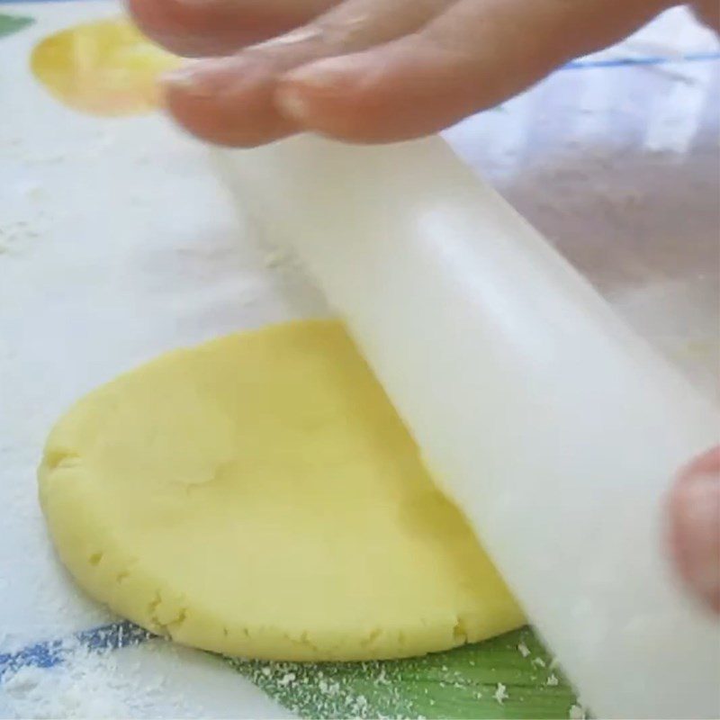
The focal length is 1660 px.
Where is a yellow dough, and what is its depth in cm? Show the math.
Location: (266, 505)
Edge pixels: (54, 429), (522, 616)
Size in the image = sqrt((522 - 54)^2 + (616 - 429)^2) = 504 px
True size ≈ 10.5 cm
Depth = focal length * true size / size in the image = 1660 * 10.5 / 504 = 34.6 cm
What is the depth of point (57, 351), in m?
0.40
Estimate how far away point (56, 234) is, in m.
0.45
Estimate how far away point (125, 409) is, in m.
0.37
